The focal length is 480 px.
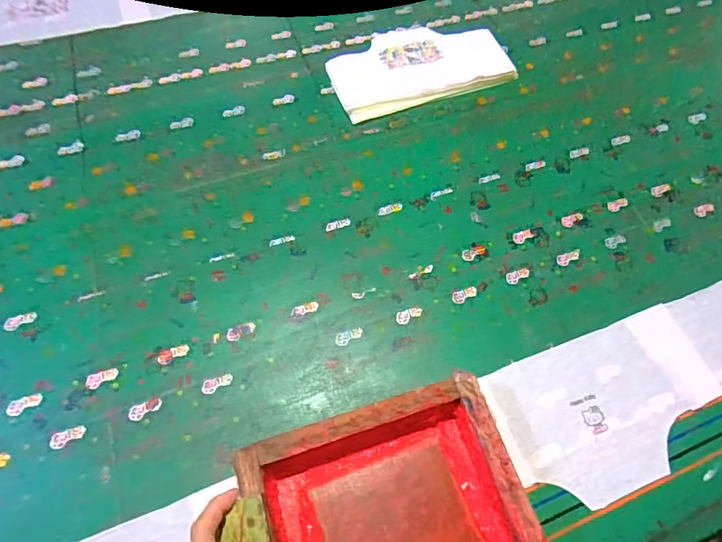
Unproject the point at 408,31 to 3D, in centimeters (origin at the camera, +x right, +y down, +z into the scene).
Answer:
(8.1, -40.2, 80.2)

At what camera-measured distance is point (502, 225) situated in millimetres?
637

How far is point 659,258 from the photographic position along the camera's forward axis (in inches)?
23.83

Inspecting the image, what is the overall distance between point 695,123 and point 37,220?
0.96 meters

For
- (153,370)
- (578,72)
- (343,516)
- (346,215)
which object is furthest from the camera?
(578,72)

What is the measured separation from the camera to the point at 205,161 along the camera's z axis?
0.69 metres

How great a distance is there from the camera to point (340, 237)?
63.4 cm

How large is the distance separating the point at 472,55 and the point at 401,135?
0.20m

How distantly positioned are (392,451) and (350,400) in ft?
0.23

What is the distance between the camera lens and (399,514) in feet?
1.56

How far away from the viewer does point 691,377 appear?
52.8cm

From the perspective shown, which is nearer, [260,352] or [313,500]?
[313,500]

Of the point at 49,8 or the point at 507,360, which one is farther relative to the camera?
the point at 49,8

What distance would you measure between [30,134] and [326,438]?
613 mm

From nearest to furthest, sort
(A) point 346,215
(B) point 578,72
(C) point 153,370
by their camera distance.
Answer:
(C) point 153,370 → (A) point 346,215 → (B) point 578,72

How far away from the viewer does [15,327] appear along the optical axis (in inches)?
22.77

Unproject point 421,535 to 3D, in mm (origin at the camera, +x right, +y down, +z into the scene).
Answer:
(60, 258, 465)

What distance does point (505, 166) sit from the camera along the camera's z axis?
0.68 metres

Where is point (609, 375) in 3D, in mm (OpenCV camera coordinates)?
(289, 122, 538)

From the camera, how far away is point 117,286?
1.956 ft

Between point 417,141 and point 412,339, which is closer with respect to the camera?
point 412,339

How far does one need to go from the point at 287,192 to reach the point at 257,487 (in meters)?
0.37

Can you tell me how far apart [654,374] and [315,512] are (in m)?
0.41
